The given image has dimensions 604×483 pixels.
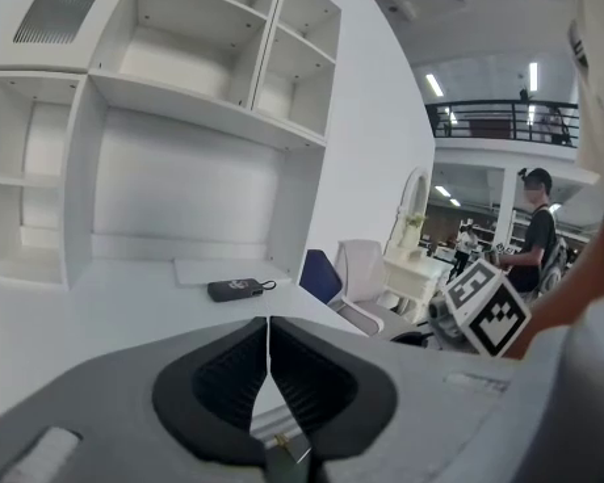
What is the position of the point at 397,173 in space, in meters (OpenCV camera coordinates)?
(0.789, -0.533, 1.513)

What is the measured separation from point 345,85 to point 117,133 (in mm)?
1130

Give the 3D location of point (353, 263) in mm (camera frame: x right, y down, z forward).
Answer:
(332, 140, 1276)

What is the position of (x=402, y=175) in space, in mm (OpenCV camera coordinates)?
(874, -547, 1585)

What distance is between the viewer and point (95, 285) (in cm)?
34.7

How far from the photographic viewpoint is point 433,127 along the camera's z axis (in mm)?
3877

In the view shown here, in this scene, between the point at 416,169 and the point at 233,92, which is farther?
the point at 416,169

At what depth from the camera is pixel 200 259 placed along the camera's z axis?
2.267 ft

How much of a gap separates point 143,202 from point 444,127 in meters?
5.547

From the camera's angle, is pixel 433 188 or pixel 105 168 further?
pixel 433 188

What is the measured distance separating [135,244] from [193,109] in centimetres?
48.4

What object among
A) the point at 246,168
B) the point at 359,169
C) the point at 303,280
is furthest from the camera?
the point at 359,169

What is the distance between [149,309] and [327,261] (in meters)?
0.934

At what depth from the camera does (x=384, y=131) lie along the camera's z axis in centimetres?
126.2

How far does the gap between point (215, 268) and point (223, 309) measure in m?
0.224

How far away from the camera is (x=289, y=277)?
758 mm

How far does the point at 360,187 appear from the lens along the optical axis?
1.231 metres

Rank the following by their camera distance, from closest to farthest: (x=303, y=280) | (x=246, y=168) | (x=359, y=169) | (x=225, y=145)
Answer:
(x=225, y=145) → (x=246, y=168) → (x=303, y=280) → (x=359, y=169)

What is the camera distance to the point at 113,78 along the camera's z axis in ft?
0.716

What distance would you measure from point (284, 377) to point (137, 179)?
2.332 ft

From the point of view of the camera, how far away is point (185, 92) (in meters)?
0.327

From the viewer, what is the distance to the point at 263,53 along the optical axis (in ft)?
1.314

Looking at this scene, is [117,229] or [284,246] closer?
[117,229]
